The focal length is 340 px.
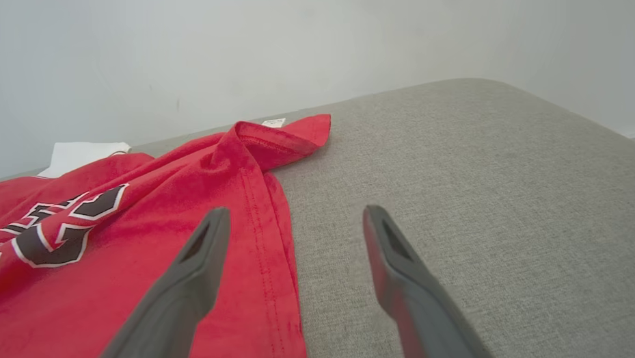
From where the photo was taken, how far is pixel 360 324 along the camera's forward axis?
0.550ft

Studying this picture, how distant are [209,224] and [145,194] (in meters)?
0.18

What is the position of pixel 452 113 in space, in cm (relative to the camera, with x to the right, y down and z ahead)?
(14.3, -6.8, 36.2)

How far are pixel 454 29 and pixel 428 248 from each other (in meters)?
0.53

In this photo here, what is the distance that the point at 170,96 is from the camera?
23.13 inches

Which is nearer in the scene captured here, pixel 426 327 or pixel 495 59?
pixel 426 327

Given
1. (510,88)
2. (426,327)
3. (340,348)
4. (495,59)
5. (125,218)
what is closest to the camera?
(426,327)

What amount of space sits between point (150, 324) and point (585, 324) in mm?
191

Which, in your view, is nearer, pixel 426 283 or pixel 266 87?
pixel 426 283

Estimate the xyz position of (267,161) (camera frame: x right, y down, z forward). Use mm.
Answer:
(-42, -15, 287)

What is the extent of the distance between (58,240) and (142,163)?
0.10m

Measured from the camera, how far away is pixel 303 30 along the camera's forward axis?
0.57 meters

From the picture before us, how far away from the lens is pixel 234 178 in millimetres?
265

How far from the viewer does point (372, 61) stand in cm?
60.8

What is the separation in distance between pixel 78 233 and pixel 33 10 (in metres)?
0.49

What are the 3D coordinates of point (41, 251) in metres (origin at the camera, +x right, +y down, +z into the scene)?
(-0.185, 0.048, 0.211)

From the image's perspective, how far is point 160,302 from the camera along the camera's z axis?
0.07 meters

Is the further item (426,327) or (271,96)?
(271,96)

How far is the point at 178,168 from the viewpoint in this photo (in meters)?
0.25

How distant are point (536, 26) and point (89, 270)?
0.75m

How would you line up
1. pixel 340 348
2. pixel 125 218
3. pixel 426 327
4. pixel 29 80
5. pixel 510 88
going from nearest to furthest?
pixel 426 327, pixel 340 348, pixel 125 218, pixel 510 88, pixel 29 80

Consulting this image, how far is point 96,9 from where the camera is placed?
0.52m

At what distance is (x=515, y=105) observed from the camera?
1.214ft
